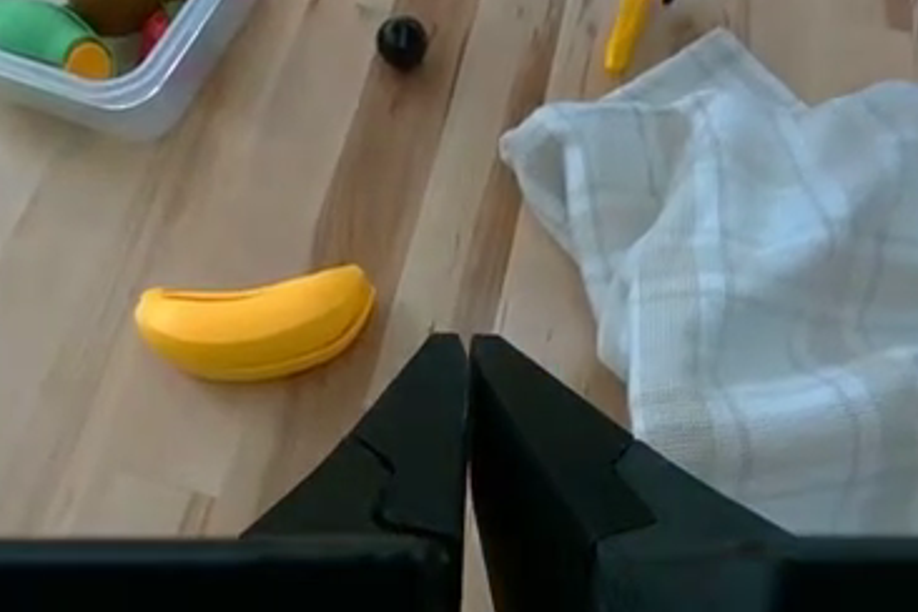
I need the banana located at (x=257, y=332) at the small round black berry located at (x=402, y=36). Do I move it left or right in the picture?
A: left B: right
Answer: B
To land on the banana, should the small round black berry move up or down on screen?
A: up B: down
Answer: B
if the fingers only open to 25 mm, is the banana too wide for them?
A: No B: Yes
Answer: B
